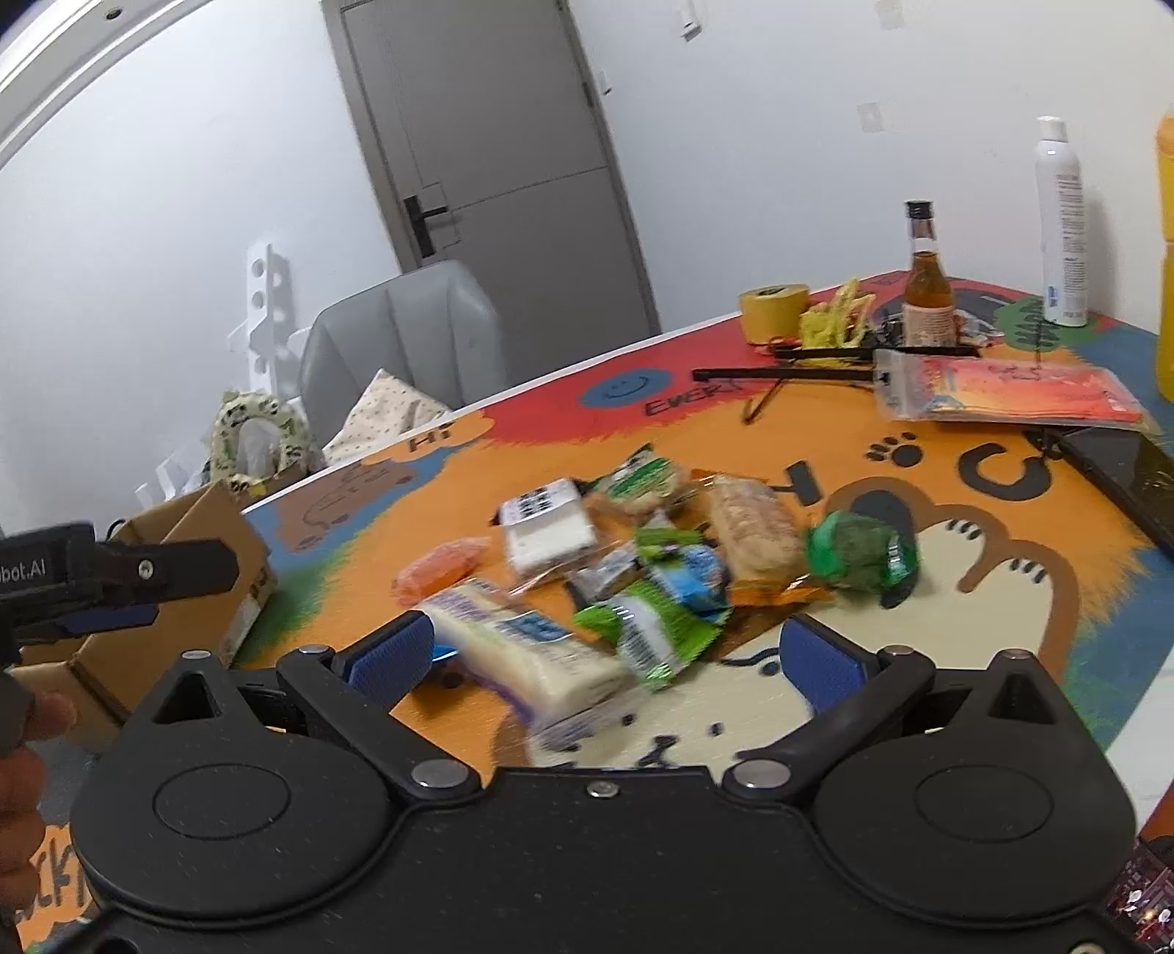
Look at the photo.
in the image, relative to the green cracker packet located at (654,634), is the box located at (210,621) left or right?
Left
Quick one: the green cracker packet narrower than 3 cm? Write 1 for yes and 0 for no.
0
